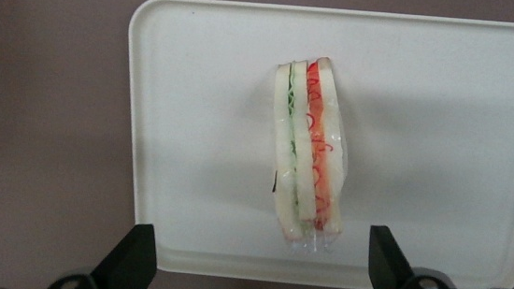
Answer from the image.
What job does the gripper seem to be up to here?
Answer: Probably picking up a sandwich
Verify: width of the sandwich at (x=306, y=156) > 30 mm? Answer yes or no.
Answer: yes
Which sits in front relative to the camera, the cream tray at (x=439, y=146) or the sandwich at (x=306, y=156)?
Answer: sandwich
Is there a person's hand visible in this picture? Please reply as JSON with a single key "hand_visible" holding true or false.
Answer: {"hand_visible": false}
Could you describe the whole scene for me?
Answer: A wrapped sandwich with green and red-orange layers between white slices sits on a pale, round-cornered tray. The tray rests on a brownish surface, and two dark gripper fingers reach in from the bottom of the view.
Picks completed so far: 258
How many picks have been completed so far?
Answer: 258 picks
How long is the sandwich at (x=306, y=156), as best you can tell (mm)? A rough figure will do. Just the number.
Answer: 144
